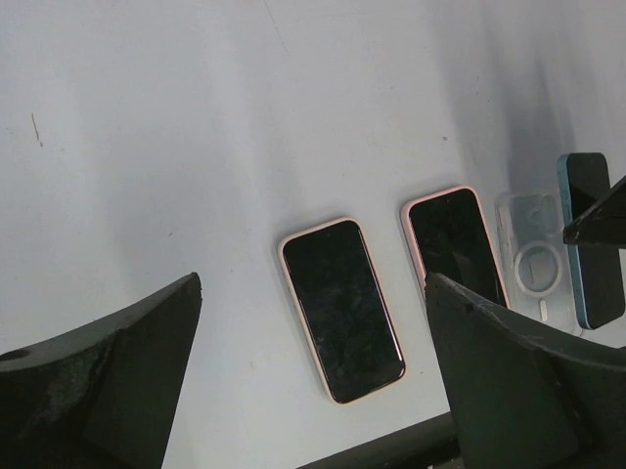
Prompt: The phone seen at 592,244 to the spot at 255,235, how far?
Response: Around 10.3 inches.

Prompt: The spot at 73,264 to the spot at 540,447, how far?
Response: Around 12.2 inches.

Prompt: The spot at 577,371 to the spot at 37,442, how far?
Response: Around 3.6 inches.

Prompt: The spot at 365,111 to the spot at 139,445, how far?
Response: Around 12.0 inches.

